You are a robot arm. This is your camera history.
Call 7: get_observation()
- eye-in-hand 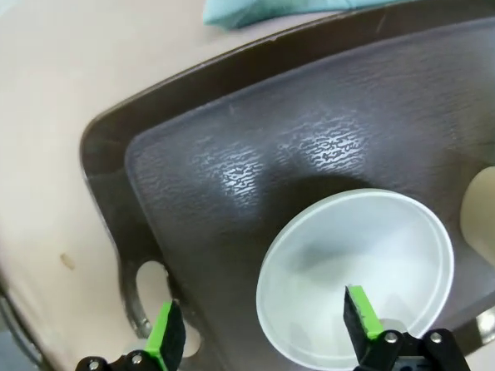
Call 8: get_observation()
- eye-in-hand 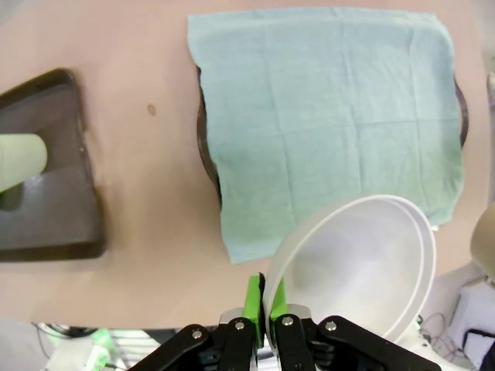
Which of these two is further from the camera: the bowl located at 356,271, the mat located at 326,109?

the mat

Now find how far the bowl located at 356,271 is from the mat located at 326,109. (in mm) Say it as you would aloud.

two hundred thirty-four millimetres

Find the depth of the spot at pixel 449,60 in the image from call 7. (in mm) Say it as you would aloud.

one hundred eighty-two millimetres

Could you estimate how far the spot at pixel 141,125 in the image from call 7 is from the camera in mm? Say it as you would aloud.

one hundred seventy-nine millimetres

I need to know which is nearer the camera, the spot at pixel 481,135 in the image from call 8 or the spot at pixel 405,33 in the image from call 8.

the spot at pixel 405,33 in the image from call 8

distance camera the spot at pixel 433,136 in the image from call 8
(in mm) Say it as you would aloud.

three hundred fifty-one millimetres

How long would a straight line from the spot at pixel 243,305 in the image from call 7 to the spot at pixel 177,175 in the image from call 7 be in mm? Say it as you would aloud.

one hundred four millimetres

